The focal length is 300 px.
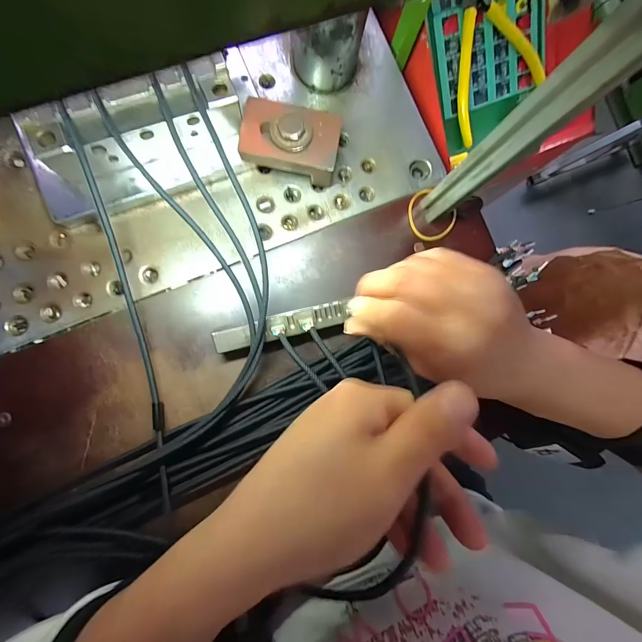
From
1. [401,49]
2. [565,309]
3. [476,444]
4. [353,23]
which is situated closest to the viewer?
[476,444]

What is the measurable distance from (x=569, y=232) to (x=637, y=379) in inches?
57.20

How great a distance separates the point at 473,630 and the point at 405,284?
0.20 meters

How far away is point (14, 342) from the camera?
22.2cm

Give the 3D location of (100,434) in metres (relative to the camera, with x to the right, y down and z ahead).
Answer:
(-0.167, 0.086, 0.226)

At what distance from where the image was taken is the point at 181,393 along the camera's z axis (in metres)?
0.23

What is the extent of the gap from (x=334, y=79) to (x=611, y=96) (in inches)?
68.18

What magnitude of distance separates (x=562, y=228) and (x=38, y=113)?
5.411 feet

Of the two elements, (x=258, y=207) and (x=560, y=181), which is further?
(x=560, y=181)

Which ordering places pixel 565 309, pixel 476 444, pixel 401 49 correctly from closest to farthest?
pixel 476 444 → pixel 401 49 → pixel 565 309

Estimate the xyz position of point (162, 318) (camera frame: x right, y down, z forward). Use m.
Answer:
(-0.126, -0.002, 0.237)

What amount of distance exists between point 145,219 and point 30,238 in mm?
84

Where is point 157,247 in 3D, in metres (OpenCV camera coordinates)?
(-0.132, -0.060, 0.241)

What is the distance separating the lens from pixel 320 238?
256 millimetres

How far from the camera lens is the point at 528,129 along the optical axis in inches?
6.42

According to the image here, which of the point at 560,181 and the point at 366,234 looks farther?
the point at 560,181

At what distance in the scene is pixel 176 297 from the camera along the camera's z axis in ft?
0.79

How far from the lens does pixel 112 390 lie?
229mm

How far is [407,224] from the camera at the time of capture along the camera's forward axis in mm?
265

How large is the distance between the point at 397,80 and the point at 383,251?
162 millimetres

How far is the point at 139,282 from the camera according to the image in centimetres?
23.5

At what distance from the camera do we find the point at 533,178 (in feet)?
3.92
